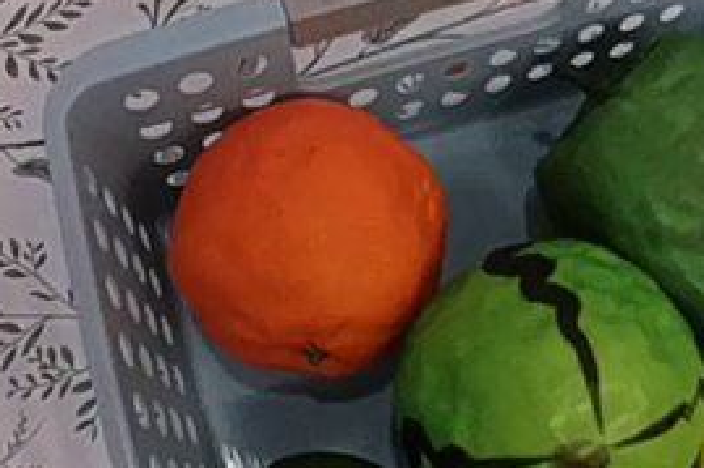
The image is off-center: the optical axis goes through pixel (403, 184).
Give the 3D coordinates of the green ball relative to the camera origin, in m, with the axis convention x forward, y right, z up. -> (0.187, 0.032, -0.041)
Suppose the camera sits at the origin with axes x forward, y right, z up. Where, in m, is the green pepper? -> (0.225, 0.072, 0.004)
